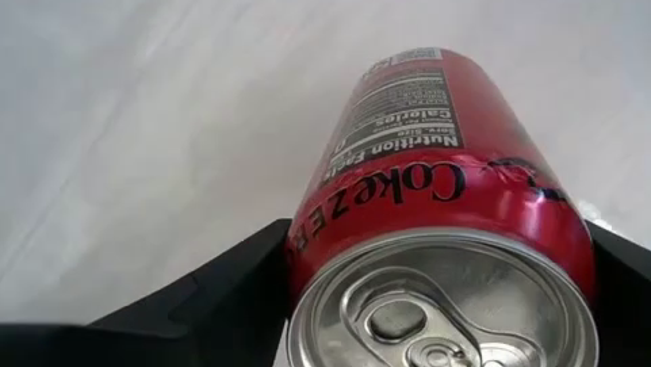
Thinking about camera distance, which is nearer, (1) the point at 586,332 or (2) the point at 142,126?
(1) the point at 586,332

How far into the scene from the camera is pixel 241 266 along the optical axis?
8.2 cm

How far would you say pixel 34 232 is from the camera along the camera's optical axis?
0.225m

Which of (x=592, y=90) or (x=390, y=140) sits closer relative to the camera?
(x=390, y=140)

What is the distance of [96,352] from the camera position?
1.83 inches

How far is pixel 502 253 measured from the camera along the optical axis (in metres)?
0.069

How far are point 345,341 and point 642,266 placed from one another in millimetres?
54

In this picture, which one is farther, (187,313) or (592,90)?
(592,90)

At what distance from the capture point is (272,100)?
0.226 meters

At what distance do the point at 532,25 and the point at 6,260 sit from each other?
0.983 feet

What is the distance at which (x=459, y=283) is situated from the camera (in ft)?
0.242

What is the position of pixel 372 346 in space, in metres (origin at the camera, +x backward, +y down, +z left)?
(-0.081, 0.030, -0.009)

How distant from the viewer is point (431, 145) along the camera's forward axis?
0.079 metres

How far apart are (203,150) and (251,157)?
23 mm

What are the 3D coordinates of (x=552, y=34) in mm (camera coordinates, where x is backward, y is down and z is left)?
(-239, -86, -132)

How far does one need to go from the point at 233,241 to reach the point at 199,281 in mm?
166

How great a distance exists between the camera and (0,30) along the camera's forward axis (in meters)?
0.205

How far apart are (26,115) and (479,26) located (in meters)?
0.231

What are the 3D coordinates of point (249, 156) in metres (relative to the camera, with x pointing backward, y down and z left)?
(-0.231, -0.014, 0.039)

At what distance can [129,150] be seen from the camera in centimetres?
22.3

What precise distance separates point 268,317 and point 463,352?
1.48 inches

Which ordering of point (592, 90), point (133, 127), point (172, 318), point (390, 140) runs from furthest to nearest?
point (592, 90), point (133, 127), point (390, 140), point (172, 318)

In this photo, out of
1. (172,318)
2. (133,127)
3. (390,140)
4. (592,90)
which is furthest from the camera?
(592,90)
